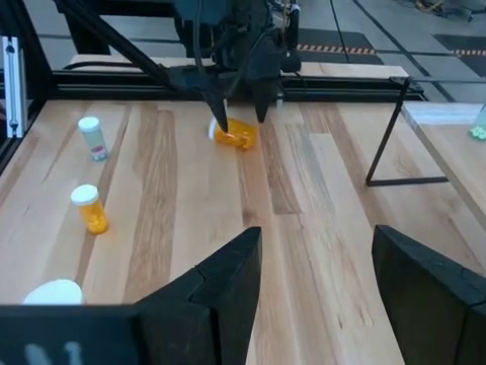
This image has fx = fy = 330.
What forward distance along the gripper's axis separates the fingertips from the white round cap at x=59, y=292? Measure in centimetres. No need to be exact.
13 cm.
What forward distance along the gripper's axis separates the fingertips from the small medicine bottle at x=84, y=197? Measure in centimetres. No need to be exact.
23 cm.
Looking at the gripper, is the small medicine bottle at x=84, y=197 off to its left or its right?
Left.
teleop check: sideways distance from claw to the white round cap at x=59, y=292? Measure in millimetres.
Left by 206 mm.
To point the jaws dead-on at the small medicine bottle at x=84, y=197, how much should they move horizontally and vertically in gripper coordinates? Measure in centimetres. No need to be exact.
Left by 23 cm, then down by 8 cm.
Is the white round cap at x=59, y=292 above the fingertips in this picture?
No.
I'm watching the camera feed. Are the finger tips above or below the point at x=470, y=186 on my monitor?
Below.
